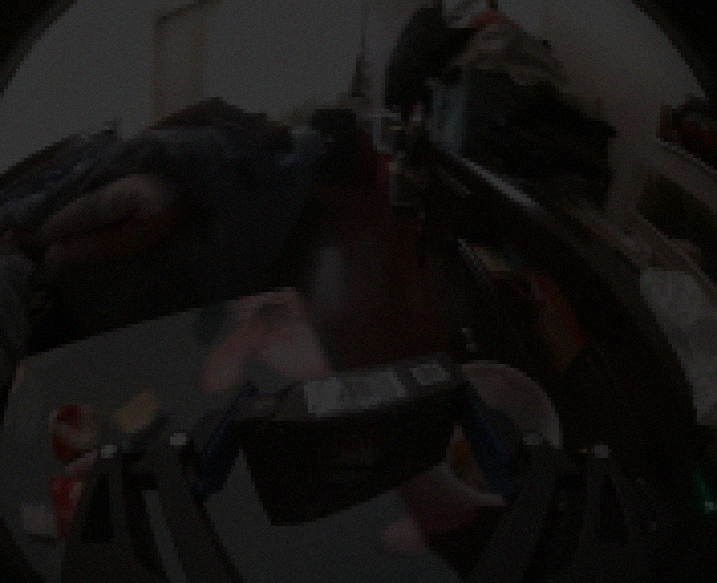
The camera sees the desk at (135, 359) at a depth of 25.2 centimeters.
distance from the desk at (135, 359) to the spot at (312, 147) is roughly 159.3 centimeters
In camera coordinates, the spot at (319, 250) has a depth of 149.2 centimeters.
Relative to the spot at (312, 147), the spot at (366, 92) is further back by 66.9 centimeters.
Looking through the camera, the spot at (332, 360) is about 29.1 centimeters away.
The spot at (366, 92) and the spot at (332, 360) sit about 288.0 centimeters from each other.
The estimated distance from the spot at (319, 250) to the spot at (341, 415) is 146.4 centimeters.
